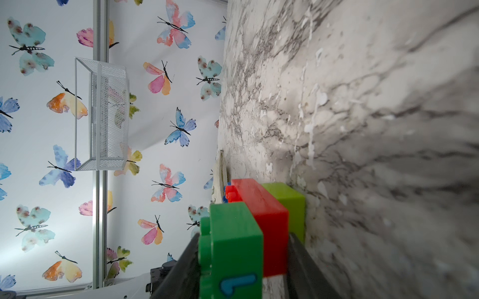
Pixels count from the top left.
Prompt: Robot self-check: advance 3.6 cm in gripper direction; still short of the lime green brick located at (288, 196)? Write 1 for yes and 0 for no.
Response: 0

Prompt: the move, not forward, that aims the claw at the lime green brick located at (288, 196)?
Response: right 2.8 cm / up 1.8 cm

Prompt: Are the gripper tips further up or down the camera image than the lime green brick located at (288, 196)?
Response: down

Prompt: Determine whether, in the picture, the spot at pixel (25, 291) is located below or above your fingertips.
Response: below

